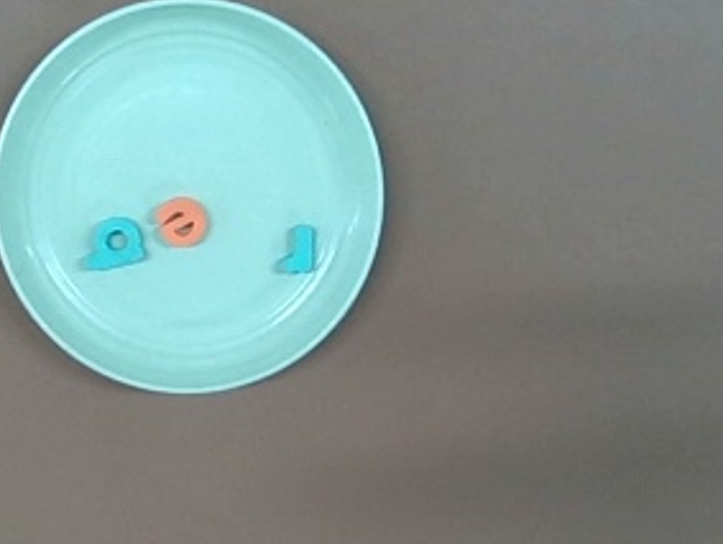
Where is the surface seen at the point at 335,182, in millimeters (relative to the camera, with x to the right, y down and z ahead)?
(-15, -45, 525)

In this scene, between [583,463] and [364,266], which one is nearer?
[364,266]

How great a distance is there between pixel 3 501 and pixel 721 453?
1.362 feet

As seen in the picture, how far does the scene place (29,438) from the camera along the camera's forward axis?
0.529 m

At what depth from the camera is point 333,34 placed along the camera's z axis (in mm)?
521

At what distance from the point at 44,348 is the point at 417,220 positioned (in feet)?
0.699

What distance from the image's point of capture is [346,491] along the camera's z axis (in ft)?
1.854

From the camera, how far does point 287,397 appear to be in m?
0.549

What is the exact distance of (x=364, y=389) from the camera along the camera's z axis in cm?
55.6

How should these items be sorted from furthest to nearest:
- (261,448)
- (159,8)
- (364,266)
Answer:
(261,448) > (364,266) > (159,8)

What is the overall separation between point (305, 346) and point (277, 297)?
0.105 ft

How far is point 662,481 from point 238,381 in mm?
259

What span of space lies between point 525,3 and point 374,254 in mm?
147

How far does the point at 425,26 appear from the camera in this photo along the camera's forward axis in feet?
1.734

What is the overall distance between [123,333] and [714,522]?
364mm

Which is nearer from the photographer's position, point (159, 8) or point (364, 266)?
point (159, 8)

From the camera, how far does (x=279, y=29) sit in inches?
19.29

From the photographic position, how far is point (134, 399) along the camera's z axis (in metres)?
0.535

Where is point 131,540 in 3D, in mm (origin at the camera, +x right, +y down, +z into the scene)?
(-133, 155, 549)

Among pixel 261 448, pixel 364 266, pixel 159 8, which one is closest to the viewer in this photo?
pixel 159 8

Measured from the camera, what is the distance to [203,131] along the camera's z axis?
0.513 metres

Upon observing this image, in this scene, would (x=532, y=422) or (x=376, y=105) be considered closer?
(x=376, y=105)

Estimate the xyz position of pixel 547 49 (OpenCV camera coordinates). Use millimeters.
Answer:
(92, -111, 541)
